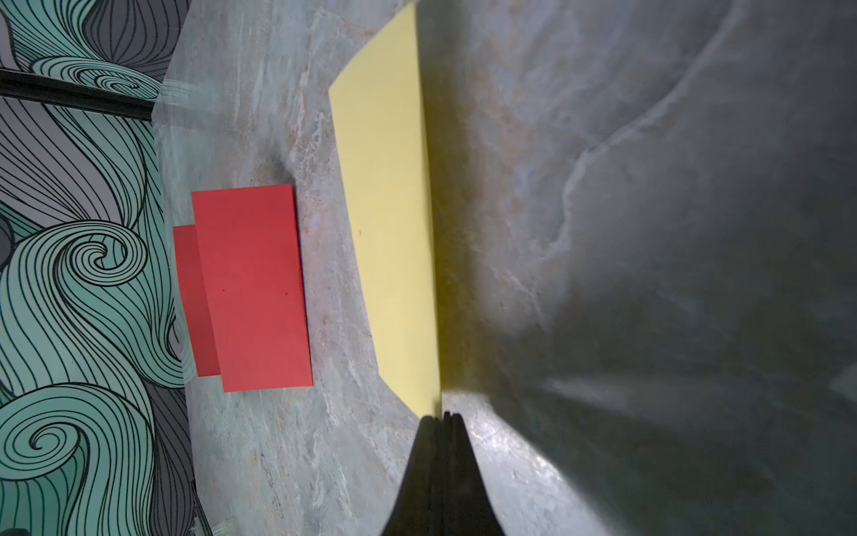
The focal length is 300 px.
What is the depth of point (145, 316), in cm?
60.4
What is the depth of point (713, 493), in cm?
6.3
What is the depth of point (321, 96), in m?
0.149
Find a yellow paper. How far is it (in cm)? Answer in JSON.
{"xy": [376, 92], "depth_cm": 11.3}
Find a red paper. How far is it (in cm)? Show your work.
Position in the image: (245, 218)
Edges: (242, 188), (262, 388)
Size in pixels = √((262 - 242)² + (388 - 188)²) = 201 px
Real size ≈ 11.8 cm
Depth = focal length · real size / size in pixels = 300 · 11.8 / 201 = 17.6 cm
